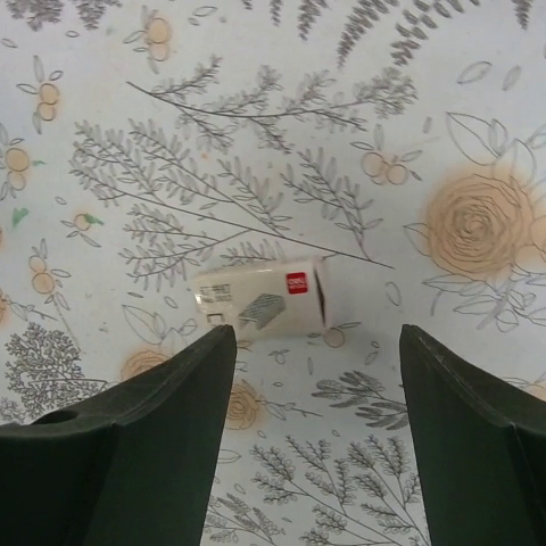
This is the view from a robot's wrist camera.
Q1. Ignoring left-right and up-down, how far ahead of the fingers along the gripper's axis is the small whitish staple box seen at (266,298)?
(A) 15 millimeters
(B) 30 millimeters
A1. B

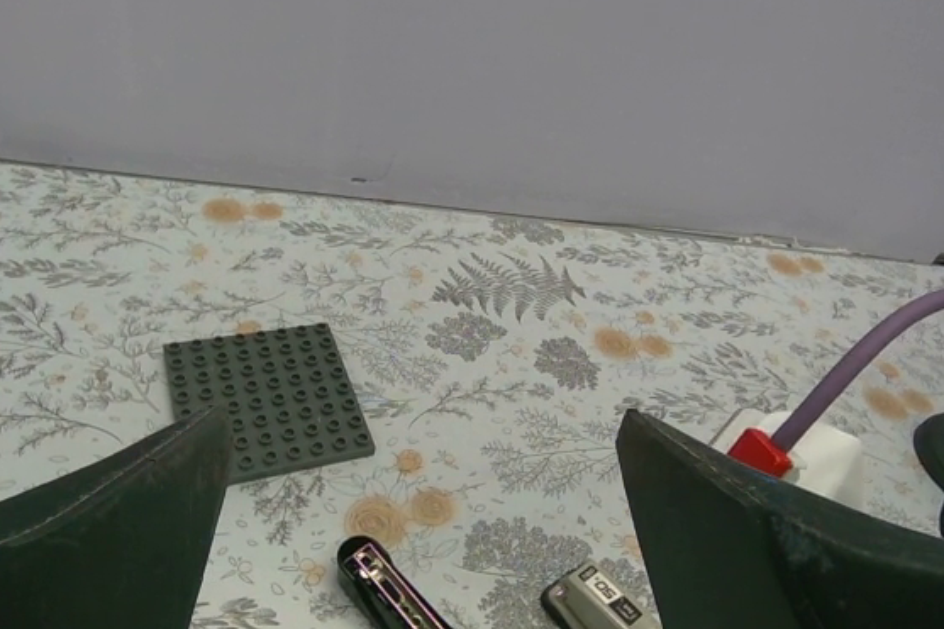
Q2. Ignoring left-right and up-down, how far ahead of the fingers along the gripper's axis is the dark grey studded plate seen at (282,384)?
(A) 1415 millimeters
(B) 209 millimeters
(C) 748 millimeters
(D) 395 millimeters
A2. B

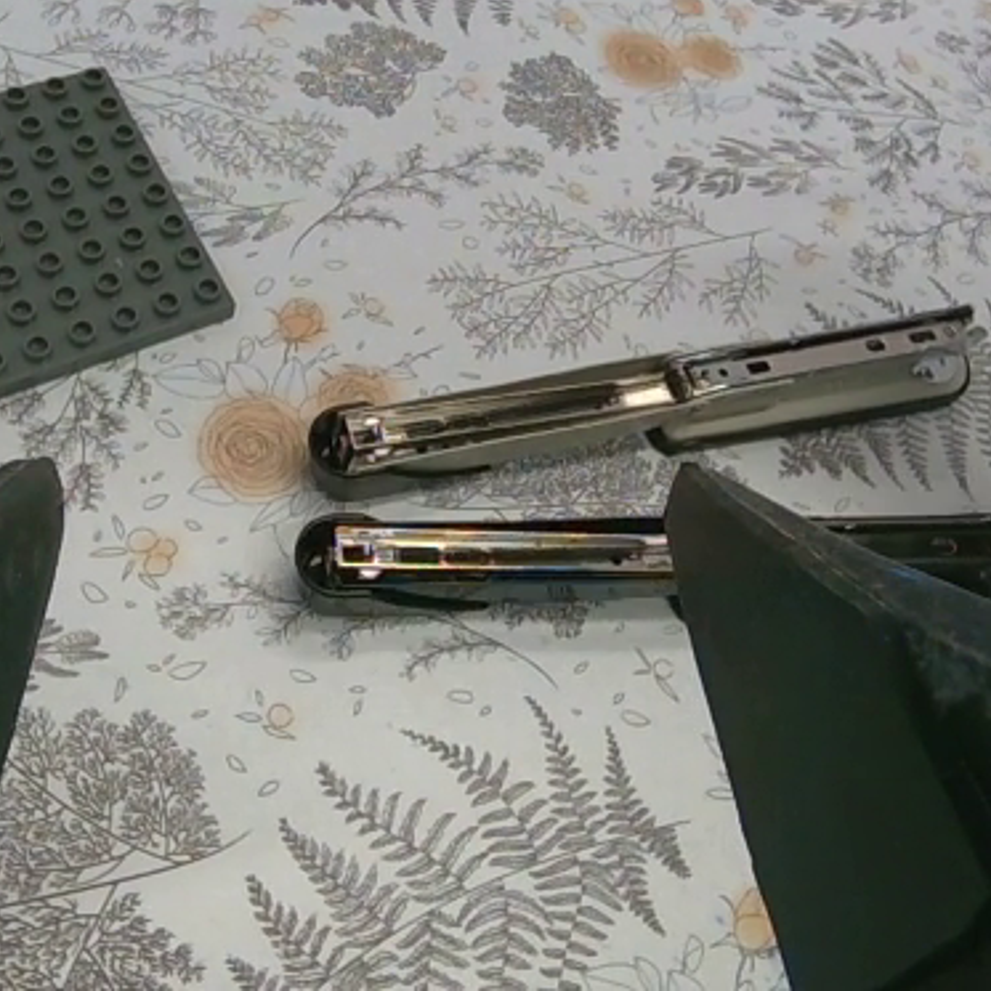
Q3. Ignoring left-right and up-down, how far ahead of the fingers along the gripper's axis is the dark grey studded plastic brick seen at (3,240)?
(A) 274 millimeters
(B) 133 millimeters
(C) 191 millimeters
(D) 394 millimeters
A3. C

